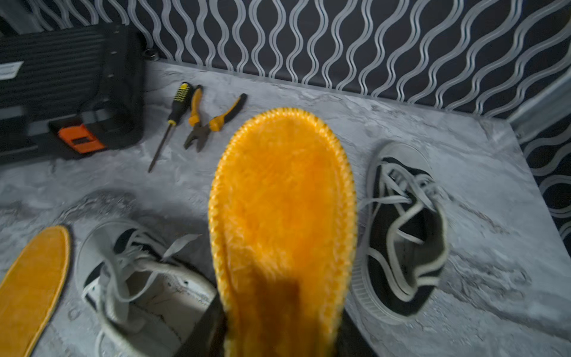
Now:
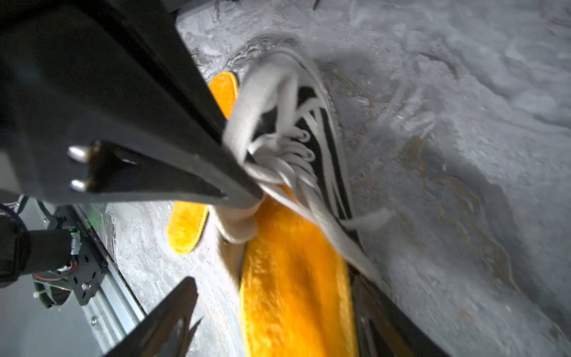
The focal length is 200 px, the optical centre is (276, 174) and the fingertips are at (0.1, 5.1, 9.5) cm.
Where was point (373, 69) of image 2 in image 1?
[192, 215]
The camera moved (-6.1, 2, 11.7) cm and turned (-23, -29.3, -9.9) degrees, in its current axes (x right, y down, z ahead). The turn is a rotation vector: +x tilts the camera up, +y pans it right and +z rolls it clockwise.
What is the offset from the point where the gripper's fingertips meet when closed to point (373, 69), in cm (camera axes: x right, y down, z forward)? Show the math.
Match in image 1: (192, 215)
Lens distortion: small
Corrected for the turn = (192, 215) rotated by (23, 29.3, 9.9) degrees = (301, 127)
Disparity in x = 301 − 373 = -72 px
Pixels from centre = 301 − 276 = 25 px
Depth = (focal length × move right − pixels from centre × move ahead) ÷ disparity = (200 × (-6.1) − 25 × 11.7) ÷ (-72) = (-1220 − 292.5) ÷ (-72) = -1512.5 ÷ (-72) = 21.0 cm
Right of the camera ≈ 10.2 cm
Down from the camera ≈ -10.3 cm
From the fingertips = (right, down, depth) − fingertips = (10.2, -10.3, 21.0) − (0.1, 5.1, 9.5) = (10.1, -15.4, 11.5) cm
If I closed now, would that point be between the fingertips? no
